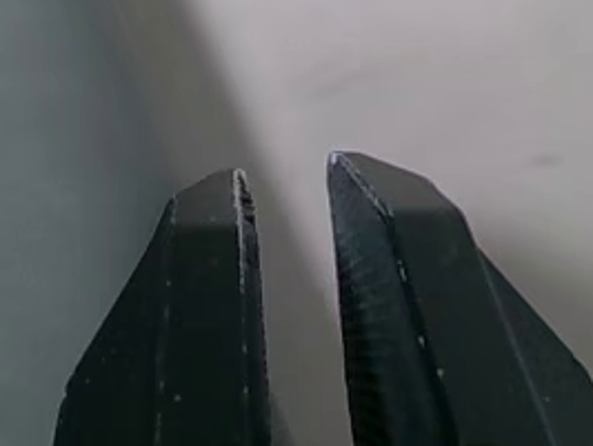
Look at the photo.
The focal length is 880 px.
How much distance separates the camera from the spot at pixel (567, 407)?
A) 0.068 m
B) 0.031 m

A) 0.068 m

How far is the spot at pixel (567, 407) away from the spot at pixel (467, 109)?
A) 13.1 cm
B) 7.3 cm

B) 7.3 cm

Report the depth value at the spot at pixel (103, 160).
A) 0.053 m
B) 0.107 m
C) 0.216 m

B) 0.107 m

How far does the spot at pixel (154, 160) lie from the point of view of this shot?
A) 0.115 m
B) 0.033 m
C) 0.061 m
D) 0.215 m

A) 0.115 m

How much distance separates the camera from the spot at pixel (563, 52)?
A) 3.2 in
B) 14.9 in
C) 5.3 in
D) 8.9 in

C) 5.3 in

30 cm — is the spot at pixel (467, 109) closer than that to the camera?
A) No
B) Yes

B) Yes

